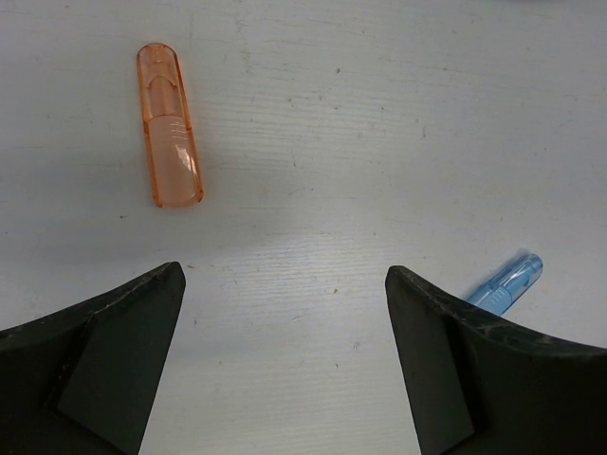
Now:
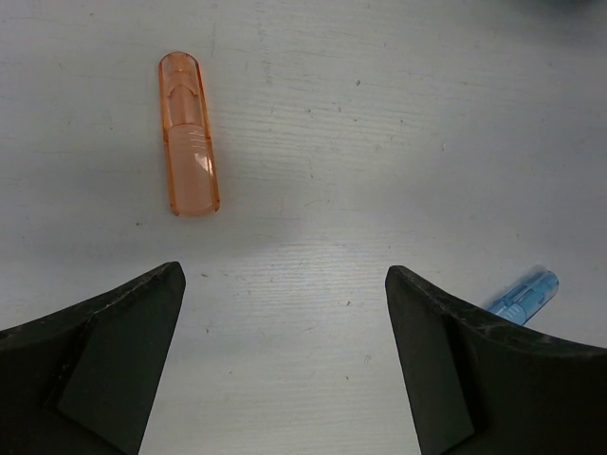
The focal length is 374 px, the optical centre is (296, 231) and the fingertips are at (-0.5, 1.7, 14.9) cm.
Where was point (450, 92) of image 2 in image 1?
[430, 78]
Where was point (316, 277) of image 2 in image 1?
[302, 265]
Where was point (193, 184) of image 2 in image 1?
[175, 175]
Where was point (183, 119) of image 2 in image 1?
[163, 110]
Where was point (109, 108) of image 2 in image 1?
[88, 101]
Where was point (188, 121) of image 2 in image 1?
[168, 112]
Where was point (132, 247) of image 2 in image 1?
[117, 241]
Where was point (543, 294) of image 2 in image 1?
[528, 276]
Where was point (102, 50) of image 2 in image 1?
[79, 43]
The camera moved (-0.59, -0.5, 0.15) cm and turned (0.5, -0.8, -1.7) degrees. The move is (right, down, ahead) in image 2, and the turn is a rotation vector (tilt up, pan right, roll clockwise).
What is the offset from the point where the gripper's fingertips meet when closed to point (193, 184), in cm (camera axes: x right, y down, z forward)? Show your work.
In image 1: (175, 175)
Lens distortion: small
With the camera's turn undone = (175, 175) rotated by (-0.5, 0.8, 1.7) degrees = (183, 175)
Shift in x = 183 − 193 = -10 px
Pixels from centre = 183 − 296 = -113 px
Depth = (focal length × move right − pixels from centre × move ahead) ÷ shift = (374 × (-0.59) − (-113) × 0.15) ÷ (-10) = (-220.66 − (-16.95)) ÷ (-10) = -203.71 ÷ (-10) = 20.4 cm
Right of the camera = (x − centre x) × depth ÷ focal length = (193 − 296) × 20.4 ÷ 374 = -5.6 cm
Down from the camera = (y − centre y) × depth ÷ focal length = (184 − 231) × 20.4 ÷ 374 = -2.6 cm
Offset = (right, down, depth) − fingertips = (-5.6, -2.6, 20.4) − (-0.5, 1.7, 14.9) = (-5.1, -4.3, 5.5) cm
If I closed now, would that point be between the fingertips? no
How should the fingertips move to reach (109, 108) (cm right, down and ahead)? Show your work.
In image 1: (88, 101)
Lens distortion: small
With the camera's turn undone = (88, 101) rotated by (-0.5, 0.8, 1.7) degrees = (99, 100)
Shift in x = 99 − 109 = -10 px
Pixels from centre = 99 − 296 = -197 px
Depth = (focal length × move right − pixels from centre × move ahead) ÷ shift = (374 × (-0.59) − (-197) × 0.15) ÷ (-10) = (-220.66 − (-29.55)) ÷ (-10) = -191.11 ÷ (-10) = 19.1 cm
Right of the camera = (x − centre x) × depth ÷ focal length = (109 − 296) × 19.1 ÷ 374 = -9.6 cm
Down from the camera = (y − centre y) × depth ÷ focal length = (108 − 231) × 19.1 ÷ 374 = -6.3 cm
Offset = (right, down, depth) − fingertips = (-9.6, -6.3, 19.1) − (-0.5, 1.7, 14.9) = (-9.1, -8.0, 4.2) cm
If I closed now, would that point be between the fingertips? no
